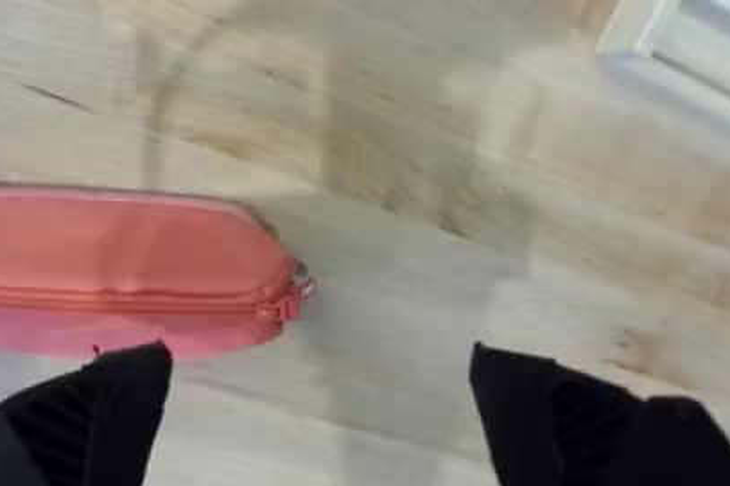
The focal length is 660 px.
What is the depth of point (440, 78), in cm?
35.0
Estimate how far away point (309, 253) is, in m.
0.377
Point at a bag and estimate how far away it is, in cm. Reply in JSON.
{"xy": [76, 271], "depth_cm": 28.7}
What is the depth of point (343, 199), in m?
0.368
